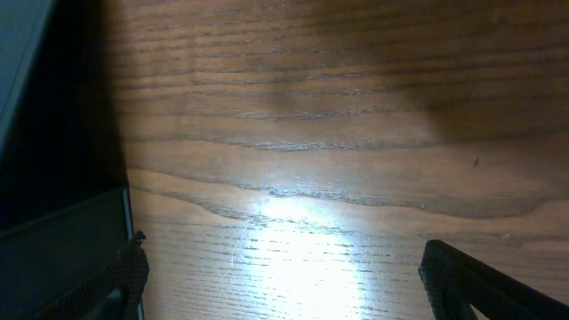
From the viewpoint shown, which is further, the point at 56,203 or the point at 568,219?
the point at 56,203

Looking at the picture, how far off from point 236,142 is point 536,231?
0.16 m

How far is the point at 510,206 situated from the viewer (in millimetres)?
135

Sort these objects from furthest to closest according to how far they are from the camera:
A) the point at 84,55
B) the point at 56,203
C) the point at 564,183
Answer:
the point at 84,55 > the point at 56,203 > the point at 564,183

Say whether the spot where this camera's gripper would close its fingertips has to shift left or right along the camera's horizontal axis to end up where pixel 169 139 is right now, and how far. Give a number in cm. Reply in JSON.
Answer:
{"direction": "left", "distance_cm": 6.9}

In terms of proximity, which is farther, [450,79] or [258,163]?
[258,163]

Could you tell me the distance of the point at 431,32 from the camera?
12.9cm

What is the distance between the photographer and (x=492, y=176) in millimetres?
135

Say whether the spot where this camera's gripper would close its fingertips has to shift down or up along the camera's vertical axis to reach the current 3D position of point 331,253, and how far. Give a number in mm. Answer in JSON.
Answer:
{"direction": "down", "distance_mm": 20}

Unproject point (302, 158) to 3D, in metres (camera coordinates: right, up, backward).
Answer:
(0.011, 0.000, -0.157)

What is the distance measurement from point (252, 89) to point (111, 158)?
4.37 inches

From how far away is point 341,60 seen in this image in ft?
0.46

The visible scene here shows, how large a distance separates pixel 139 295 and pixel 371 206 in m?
0.11

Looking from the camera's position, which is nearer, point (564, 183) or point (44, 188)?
point (564, 183)

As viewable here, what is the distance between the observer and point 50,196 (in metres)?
0.15

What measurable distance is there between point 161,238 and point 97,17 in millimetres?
144

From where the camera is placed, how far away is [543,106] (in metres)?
0.12

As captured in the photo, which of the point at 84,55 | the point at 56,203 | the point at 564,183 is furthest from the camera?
the point at 84,55

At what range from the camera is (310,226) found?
16.5 centimetres

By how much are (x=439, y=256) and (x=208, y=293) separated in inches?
6.25

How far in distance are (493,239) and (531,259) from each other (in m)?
0.02

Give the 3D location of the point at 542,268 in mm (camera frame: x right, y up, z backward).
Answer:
(125, -53, -137)

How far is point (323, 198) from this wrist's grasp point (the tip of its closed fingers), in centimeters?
7.0

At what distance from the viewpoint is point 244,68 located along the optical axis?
6.10 inches

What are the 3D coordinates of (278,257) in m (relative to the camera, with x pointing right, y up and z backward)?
(-0.002, -0.060, -0.174)

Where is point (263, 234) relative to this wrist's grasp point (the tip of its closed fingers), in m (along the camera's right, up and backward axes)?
(-0.011, -0.011, -0.079)

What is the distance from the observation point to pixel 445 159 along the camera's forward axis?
139mm
